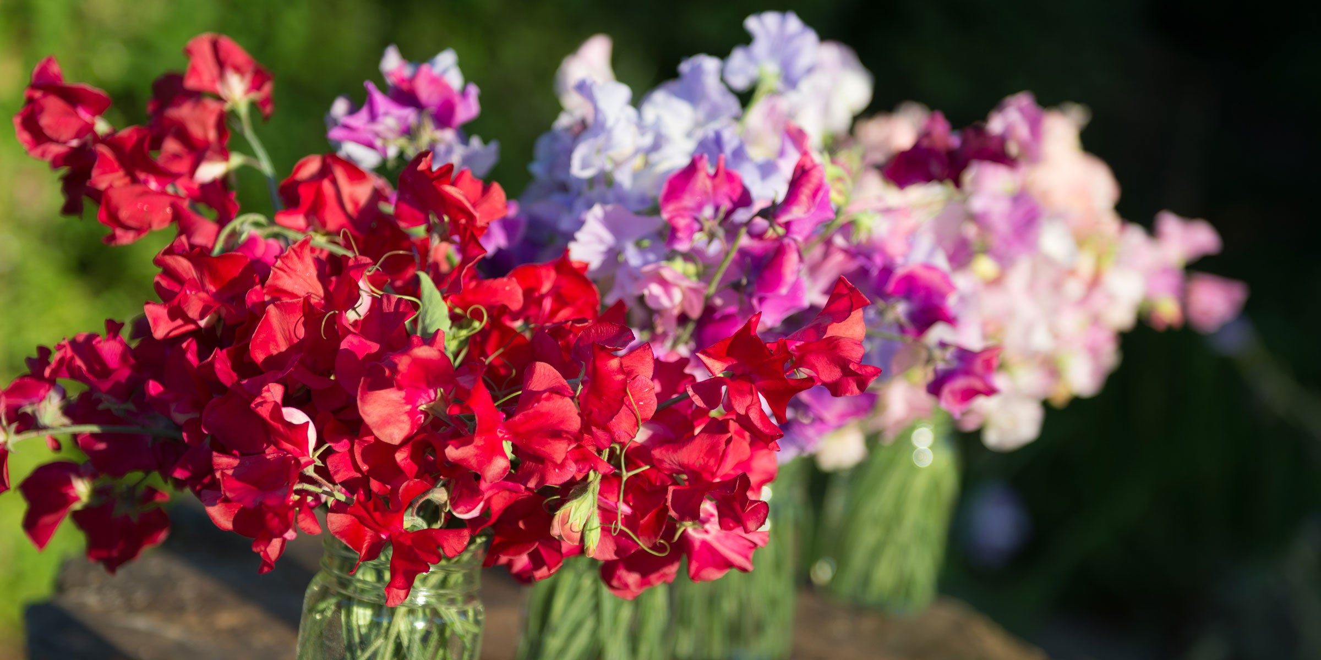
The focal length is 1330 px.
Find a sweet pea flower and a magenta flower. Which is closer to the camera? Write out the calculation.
Sweet pea flower: pixel (831, 93), depth ~ 69.6 cm
Magenta flower: pixel (432, 87), depth ~ 56.7 cm
Compare the depths: 56.7 < 69.6
Closer: magenta flower
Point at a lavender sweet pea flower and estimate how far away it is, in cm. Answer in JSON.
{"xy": [609, 135], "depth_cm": 56.3}
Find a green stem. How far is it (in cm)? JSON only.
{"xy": [258, 150], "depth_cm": 53.3}
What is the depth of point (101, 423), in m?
0.51
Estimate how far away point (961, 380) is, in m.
0.59
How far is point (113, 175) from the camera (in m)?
0.52
